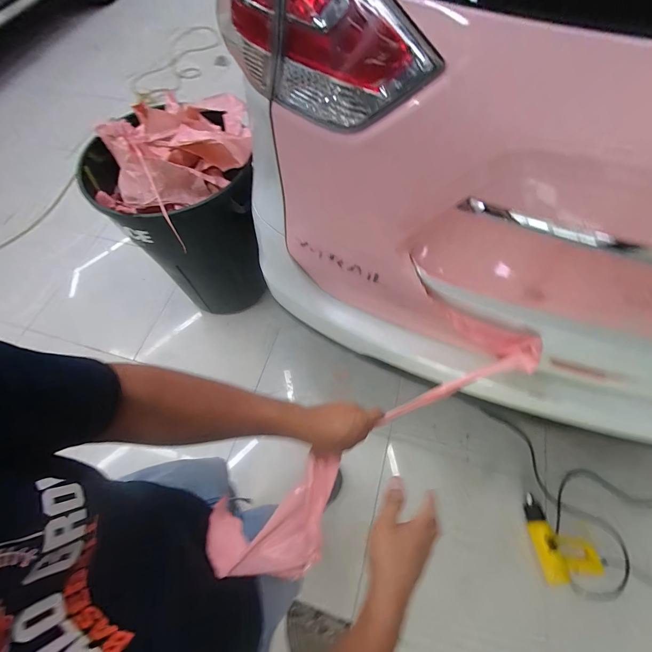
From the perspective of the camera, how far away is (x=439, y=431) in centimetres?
127.9

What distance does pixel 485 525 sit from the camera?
1111 millimetres

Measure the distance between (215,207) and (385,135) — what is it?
2.259ft

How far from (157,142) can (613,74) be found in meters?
1.059

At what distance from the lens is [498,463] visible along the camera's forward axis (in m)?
1.200

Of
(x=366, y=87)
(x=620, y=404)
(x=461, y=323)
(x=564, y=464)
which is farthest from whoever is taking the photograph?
(x=564, y=464)

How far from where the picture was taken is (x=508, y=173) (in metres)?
0.392

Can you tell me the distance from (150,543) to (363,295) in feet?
1.867

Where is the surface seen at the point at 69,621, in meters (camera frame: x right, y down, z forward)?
(-0.181, 0.208, 0.221)

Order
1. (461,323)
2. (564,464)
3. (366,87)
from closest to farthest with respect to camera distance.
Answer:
(366,87), (461,323), (564,464)

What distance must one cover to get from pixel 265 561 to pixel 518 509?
3.472 ft

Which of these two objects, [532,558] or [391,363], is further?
[532,558]

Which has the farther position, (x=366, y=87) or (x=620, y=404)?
(x=620, y=404)

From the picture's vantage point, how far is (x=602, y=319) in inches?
21.42

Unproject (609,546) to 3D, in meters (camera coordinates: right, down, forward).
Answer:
(0.998, 0.774, 1.103)

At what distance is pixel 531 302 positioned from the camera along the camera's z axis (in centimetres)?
55.0

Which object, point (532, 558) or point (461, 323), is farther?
point (532, 558)

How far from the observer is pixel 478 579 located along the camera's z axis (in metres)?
1.023

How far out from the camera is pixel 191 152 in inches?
37.52

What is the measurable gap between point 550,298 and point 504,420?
0.895 m

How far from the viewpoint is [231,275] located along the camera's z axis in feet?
4.435

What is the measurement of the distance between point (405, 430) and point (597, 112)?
117.5 cm

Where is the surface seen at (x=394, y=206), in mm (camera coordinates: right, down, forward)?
(113, -196, 516)
